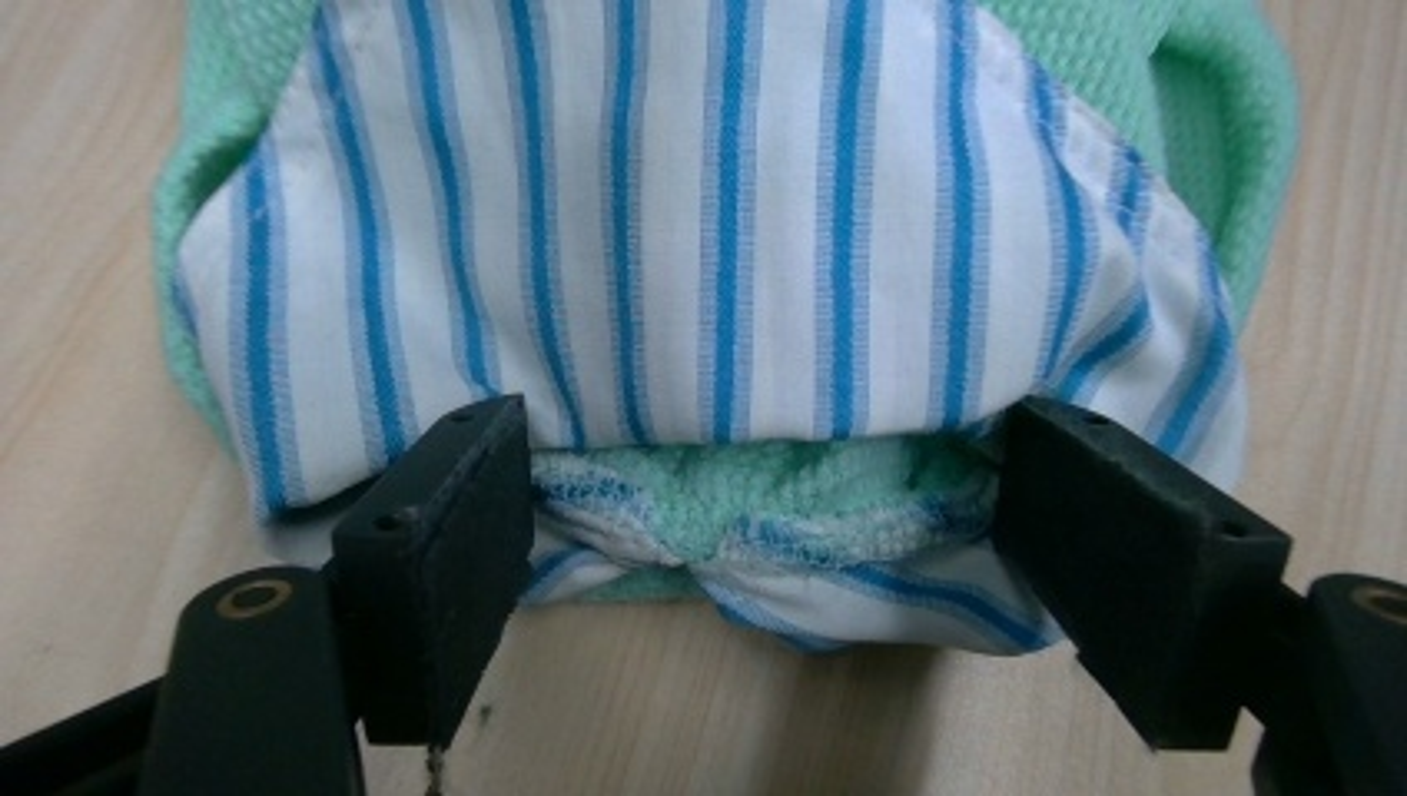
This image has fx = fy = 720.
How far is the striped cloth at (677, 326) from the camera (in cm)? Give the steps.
Real size ≈ 12.6 cm
Opposite edges: (190, 326), (1229, 326)
Size in pixels = 1229 − 190 = 1039 px
Depth = focal length × real size ÷ size in pixels = 720 × 12.6 ÷ 1039 = 8.7 cm
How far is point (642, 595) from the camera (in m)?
0.107
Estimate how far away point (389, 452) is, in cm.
8.8
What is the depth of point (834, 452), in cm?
9.0
